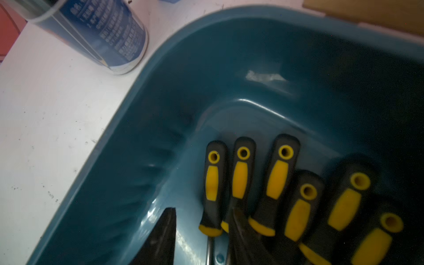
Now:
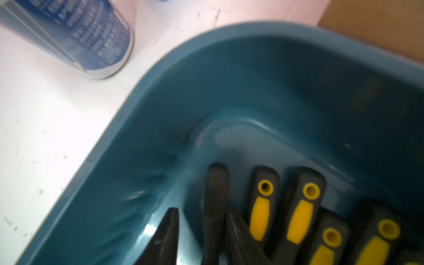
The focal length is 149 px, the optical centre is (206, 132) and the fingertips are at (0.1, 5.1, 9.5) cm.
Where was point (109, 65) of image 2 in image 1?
[128, 62]
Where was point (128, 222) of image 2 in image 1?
[142, 191]
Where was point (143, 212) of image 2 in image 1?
[154, 184]
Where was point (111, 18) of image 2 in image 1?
[129, 20]
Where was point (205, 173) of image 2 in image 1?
[206, 150]
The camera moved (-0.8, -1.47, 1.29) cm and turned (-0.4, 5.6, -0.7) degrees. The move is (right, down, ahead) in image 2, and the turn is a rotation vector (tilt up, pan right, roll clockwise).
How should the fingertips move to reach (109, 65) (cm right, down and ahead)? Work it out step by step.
Match in image 1: (128, 62)
Lens distortion: small, but non-square pixels can throw off triangulation
Depth ≈ 13.3 cm
Right of the camera ≈ -8.6 cm
Down from the camera ≈ -5.6 cm
From the fingertips = (right, down, depth) − fingertips = (-8.6, -5.6, 13.3) − (0.1, 5.1, 9.5) = (-8.7, -10.7, 3.8) cm
If I closed now, would that point be between the fingertips? no
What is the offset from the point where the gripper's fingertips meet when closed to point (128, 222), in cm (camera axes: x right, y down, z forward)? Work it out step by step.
Match in image 1: (142, 191)
Lens distortion: small
Without the rotation = (142, 191) rotated by (0.4, -5.6, 0.7) degrees = (123, 192)
Disparity in y = 192 − 222 = -30 px
Pixels from centre = 192 − 132 = 60 px
Depth = (focal length × move down − pixels from centre × move ahead) / disparity = (149 × (-1.47) − 60 × 1.29) / (-30) = (-219.03 − 77.4) / (-30) = -296.43 / (-30) = 9.9 cm
Right of the camera ≈ -5.2 cm
Down from the camera ≈ 5.6 cm
From the fingertips = (right, down, depth) − fingertips = (-5.2, 5.6, 9.9) − (0.1, 5.1, 9.5) = (-5.3, 0.5, 0.4) cm
If I closed now, would that point be between the fingertips? no
